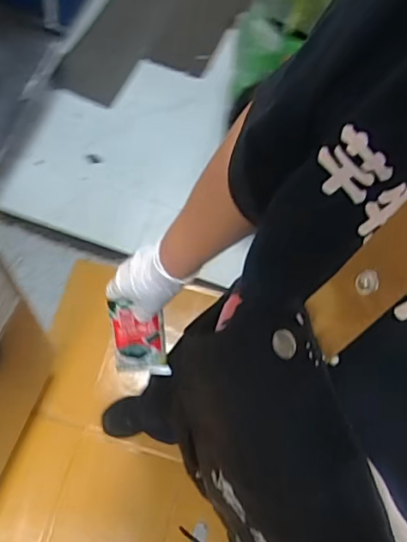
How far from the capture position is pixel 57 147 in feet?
5.066

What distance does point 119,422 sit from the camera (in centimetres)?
121.2

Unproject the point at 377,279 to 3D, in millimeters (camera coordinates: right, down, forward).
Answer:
(64, 4, 205)

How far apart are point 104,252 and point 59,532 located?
0.746 metres

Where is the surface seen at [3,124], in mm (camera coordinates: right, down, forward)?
(-559, -403, 1454)

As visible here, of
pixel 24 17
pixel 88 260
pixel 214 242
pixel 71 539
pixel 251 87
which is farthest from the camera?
pixel 24 17

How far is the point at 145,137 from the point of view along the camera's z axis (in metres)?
1.629

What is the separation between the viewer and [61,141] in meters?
1.549

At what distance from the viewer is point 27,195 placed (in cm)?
149.7

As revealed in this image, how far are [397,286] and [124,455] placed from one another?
114.6 cm

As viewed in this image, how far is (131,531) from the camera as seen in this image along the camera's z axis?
116.2 cm

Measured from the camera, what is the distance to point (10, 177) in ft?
4.899

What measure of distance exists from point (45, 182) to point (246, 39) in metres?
0.651

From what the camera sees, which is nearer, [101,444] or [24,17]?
[101,444]

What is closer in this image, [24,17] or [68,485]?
[68,485]

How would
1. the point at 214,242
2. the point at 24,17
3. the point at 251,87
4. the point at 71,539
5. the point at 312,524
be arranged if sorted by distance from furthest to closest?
the point at 24,17 → the point at 251,87 → the point at 71,539 → the point at 214,242 → the point at 312,524

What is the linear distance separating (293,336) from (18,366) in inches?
47.81

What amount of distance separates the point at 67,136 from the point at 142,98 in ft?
0.873

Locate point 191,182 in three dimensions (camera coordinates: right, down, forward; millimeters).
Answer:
(-44, -255, 1592)

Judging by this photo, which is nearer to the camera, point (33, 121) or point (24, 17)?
point (33, 121)

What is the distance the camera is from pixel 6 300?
0.808 meters

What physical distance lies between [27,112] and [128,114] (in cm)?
30.5

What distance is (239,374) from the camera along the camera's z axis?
26.0 centimetres
